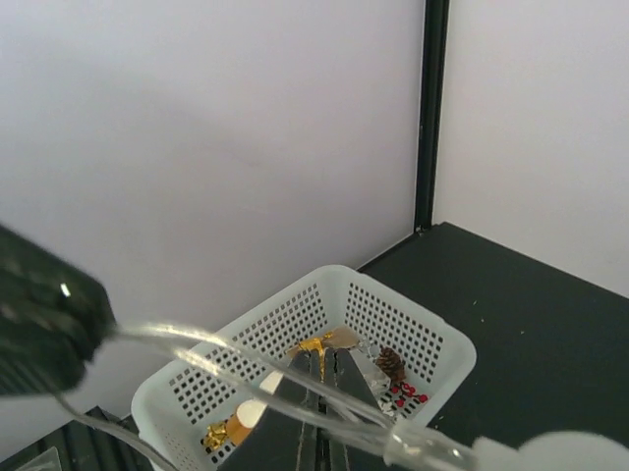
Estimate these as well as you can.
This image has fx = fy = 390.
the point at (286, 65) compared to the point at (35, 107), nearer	The point at (35, 107).
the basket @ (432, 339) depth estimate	497 mm.
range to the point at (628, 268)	607 mm.
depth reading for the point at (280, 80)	544 mm.
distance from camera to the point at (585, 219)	627 mm.
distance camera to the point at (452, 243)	794 mm.
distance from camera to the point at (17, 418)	494 mm.
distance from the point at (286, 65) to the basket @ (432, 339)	424 mm.
